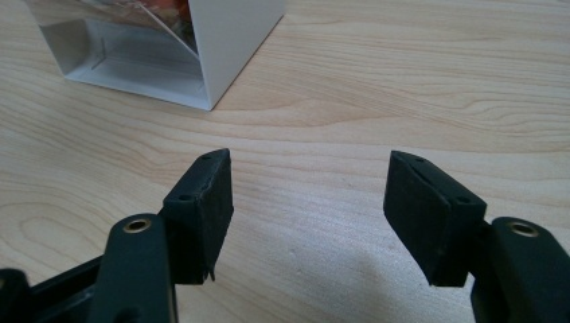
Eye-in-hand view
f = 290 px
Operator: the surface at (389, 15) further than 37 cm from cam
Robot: Nope.
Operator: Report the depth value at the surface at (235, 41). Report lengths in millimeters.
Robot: 191 mm.
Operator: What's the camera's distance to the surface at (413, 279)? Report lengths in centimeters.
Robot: 11.6 cm.
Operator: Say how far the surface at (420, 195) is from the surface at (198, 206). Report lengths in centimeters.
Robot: 5.9 cm.
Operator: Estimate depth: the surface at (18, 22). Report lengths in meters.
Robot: 0.301 m.
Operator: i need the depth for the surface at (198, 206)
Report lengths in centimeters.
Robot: 7.0 cm.
